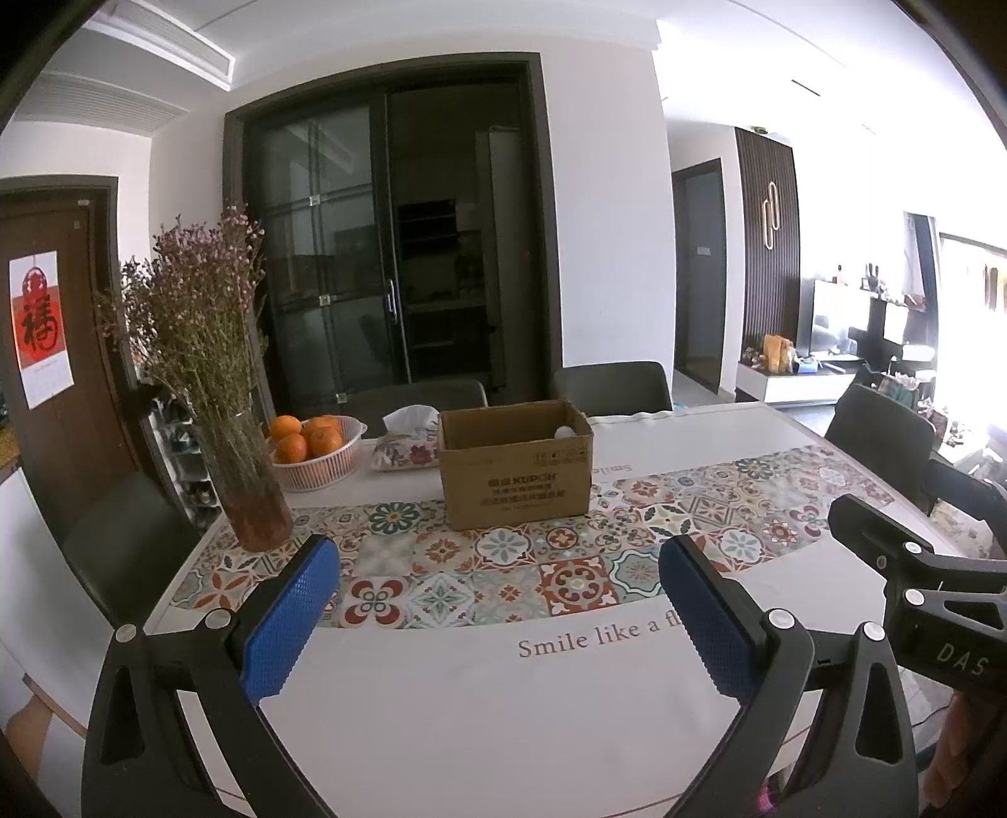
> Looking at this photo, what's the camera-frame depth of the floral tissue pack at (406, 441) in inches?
31.6 inches.
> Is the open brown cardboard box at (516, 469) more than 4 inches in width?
Yes.
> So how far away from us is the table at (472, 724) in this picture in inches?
12.2 inches.
